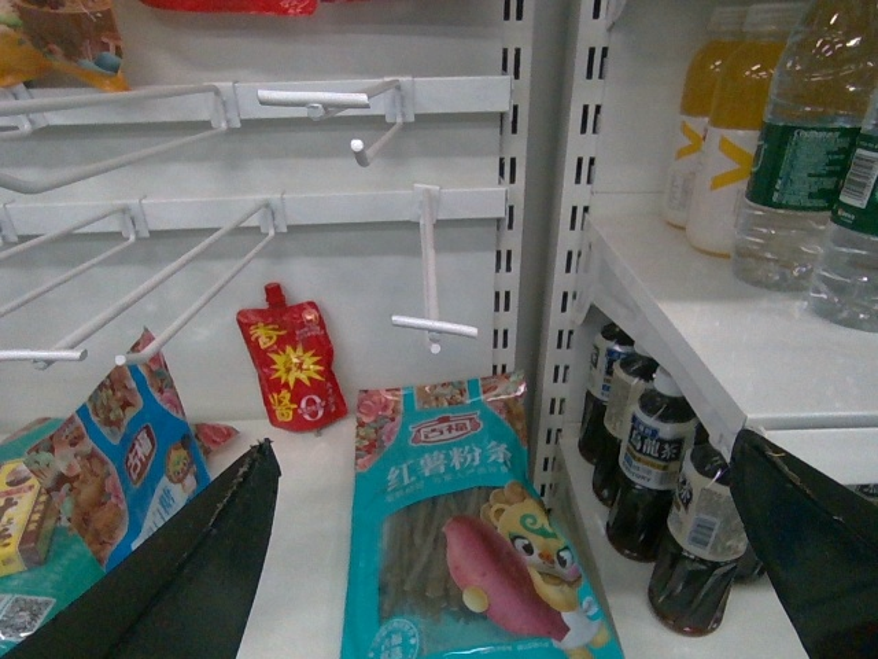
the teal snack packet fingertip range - 36.6 cm
